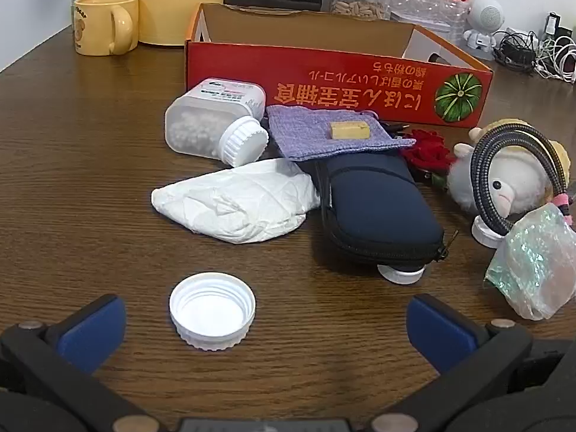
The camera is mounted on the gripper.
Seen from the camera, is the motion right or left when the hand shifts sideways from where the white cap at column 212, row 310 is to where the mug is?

left

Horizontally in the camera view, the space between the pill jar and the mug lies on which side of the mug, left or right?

right

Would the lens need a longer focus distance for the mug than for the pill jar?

yes

